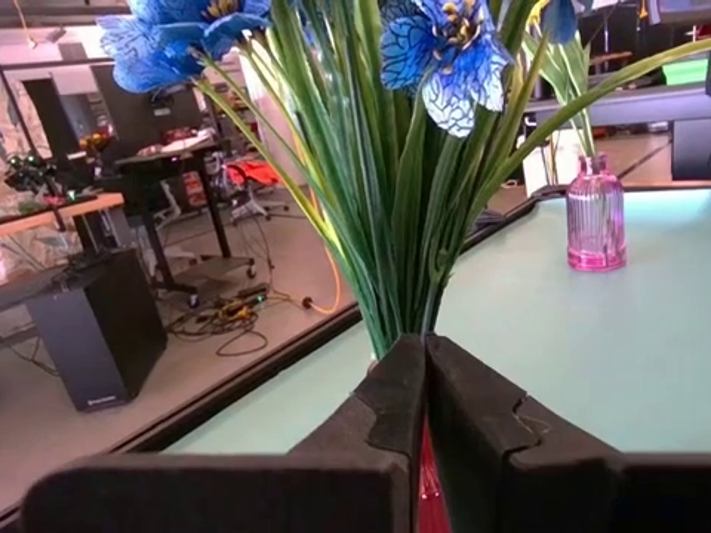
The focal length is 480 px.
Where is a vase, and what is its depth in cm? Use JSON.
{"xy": [594, 191], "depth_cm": 52.8}
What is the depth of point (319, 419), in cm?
37.9
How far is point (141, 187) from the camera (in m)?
3.15
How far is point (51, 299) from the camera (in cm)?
199.4
